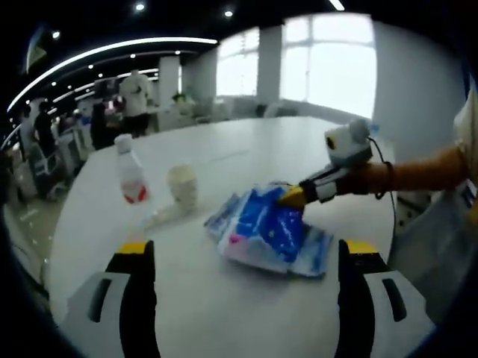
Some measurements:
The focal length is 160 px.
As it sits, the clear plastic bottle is 168 mm tall.
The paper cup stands 78 mm high.
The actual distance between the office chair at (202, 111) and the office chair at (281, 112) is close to 1529 mm.
